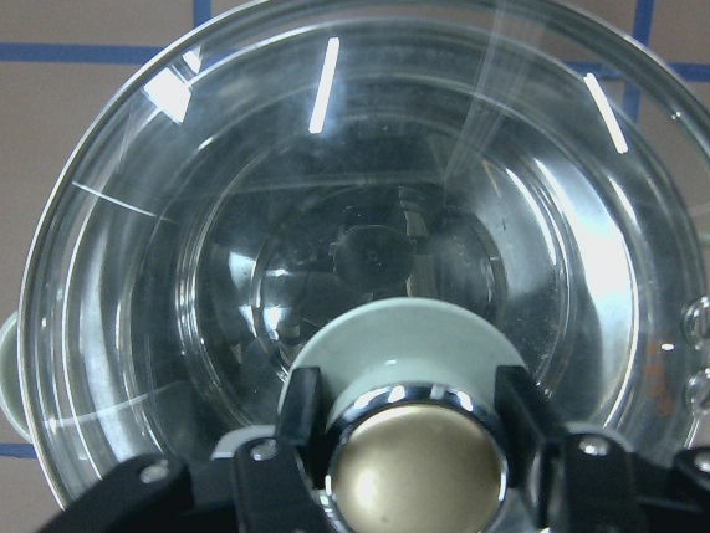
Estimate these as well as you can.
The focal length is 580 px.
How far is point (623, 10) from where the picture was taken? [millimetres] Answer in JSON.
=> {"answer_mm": 320}
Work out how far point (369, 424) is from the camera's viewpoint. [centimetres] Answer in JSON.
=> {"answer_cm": 12.9}
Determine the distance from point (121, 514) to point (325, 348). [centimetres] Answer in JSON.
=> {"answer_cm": 7.2}
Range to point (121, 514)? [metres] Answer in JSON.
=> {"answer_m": 0.093}
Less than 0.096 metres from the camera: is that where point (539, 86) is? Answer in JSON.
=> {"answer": false}
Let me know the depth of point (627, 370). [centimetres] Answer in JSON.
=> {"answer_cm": 20.7}
